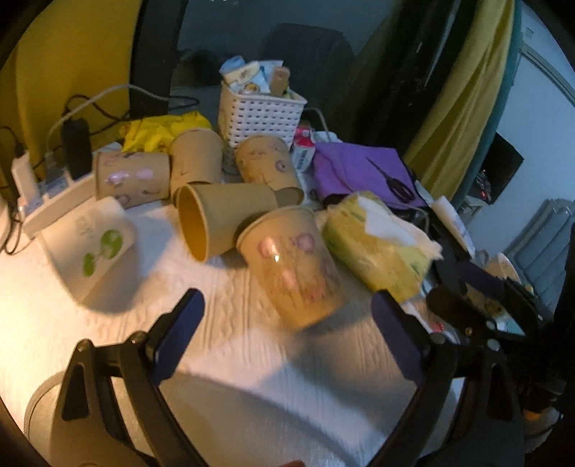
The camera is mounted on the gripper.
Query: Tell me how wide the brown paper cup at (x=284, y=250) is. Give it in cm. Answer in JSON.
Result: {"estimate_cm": 5.8}
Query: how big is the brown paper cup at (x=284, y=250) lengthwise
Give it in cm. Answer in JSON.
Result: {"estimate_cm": 8.5}
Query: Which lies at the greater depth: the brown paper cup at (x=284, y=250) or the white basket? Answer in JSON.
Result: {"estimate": "white basket"}
